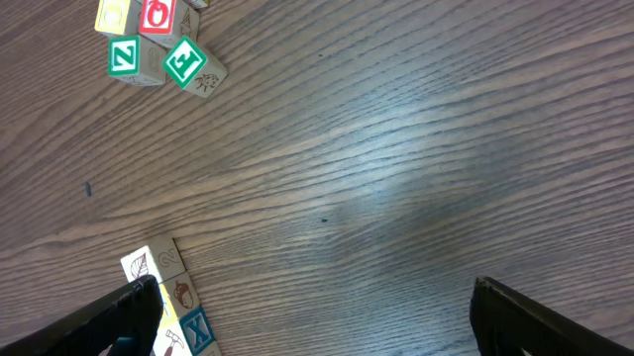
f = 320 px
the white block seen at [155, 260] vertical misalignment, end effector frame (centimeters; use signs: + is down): 8.6
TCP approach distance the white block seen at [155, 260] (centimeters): 11.9
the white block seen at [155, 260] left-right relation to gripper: left
